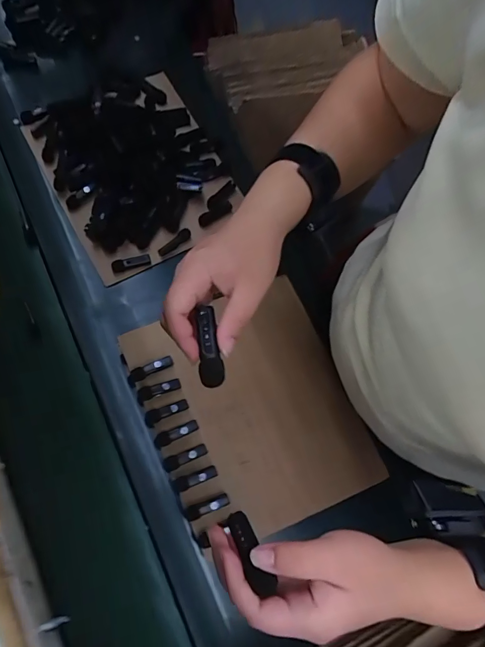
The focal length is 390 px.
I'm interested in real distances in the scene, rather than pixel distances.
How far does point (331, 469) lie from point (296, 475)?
51mm

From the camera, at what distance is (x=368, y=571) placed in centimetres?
25.1

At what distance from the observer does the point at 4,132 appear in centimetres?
72.0

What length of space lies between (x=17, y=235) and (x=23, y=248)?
0.023 m

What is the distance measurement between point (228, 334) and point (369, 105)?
8.85 inches

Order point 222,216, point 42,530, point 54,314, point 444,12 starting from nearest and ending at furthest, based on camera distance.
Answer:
point 444,12, point 42,530, point 54,314, point 222,216

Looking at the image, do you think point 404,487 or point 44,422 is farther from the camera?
point 404,487

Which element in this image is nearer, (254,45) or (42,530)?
(42,530)

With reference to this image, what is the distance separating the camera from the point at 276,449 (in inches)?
22.31

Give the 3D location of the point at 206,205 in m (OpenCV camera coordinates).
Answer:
(-0.075, -0.196, 0.704)

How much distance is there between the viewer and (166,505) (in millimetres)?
556

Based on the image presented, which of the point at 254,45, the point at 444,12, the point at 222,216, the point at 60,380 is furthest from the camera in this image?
the point at 254,45

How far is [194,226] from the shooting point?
2.242 feet

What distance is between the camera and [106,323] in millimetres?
605

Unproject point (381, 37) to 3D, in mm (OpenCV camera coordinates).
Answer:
(89, -191, 312)

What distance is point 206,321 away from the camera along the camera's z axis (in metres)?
0.304

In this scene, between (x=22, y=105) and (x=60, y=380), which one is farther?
(x=22, y=105)

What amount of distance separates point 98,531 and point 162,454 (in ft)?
0.473

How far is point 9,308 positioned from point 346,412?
0.527 m

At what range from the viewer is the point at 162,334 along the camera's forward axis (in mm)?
578

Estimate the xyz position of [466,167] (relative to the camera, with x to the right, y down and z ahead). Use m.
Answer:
(0.118, -0.082, 0.250)

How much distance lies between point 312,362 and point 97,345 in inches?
13.20

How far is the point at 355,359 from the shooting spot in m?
0.488
